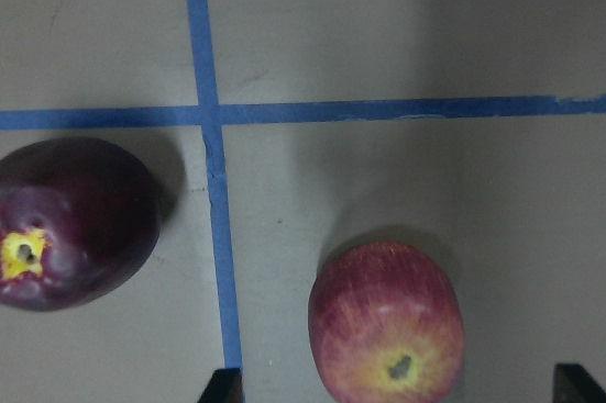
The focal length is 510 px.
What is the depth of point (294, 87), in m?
0.251
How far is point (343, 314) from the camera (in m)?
0.221
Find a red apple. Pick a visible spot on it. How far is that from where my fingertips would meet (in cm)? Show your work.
Where the fingertips would meet: pixel (394, 376), depth ≈ 16.0 cm
Red apple: pixel (385, 317), depth ≈ 21.8 cm
Forward = object depth − fingertip depth = 21.8 − 16.0 = 5.8 cm
Right of the fingertips ≈ 0.1 cm
Down from the fingertips ≈ -0.4 cm
Total distance = √(forward² + right² + down²) = √(5.8² + 0.1² + (-0.4)²) = 5.8 cm
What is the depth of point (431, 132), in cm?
25.7
